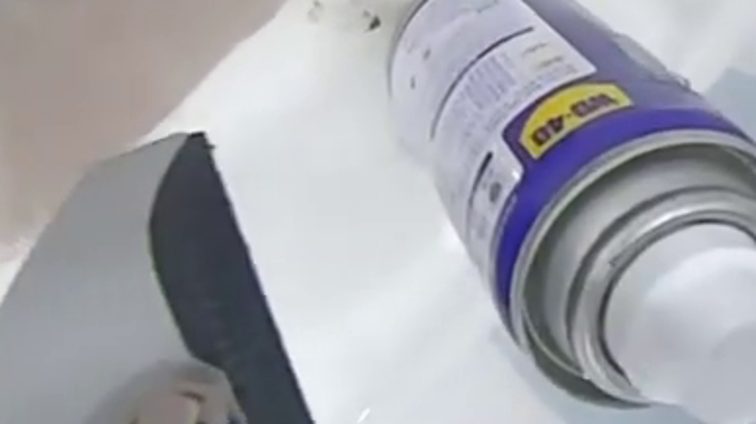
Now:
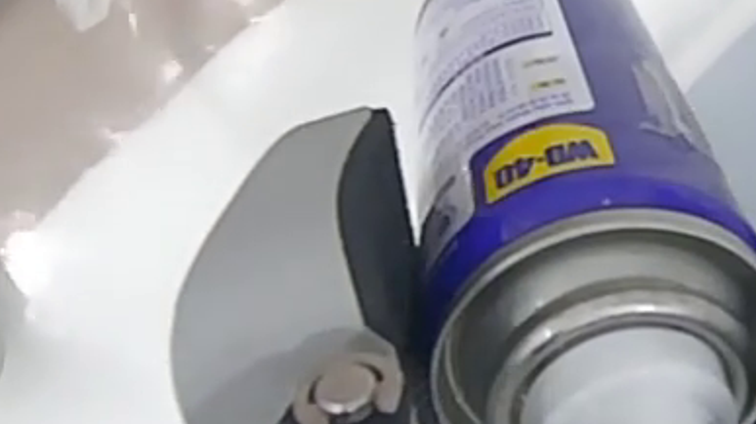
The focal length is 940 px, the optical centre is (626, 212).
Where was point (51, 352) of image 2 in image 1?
out of view
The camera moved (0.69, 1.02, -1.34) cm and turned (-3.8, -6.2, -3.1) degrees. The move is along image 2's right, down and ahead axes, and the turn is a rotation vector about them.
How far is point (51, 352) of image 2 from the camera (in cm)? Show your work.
Same point in image 1: out of view, so can't triangulate
Estimated depth ≈ 23.6 cm
